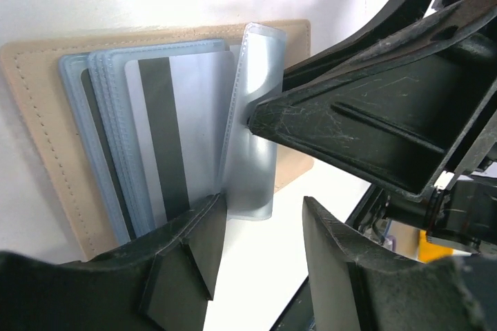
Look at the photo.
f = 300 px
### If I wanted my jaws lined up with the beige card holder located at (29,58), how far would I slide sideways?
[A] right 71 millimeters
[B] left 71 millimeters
[B] left 71 millimeters

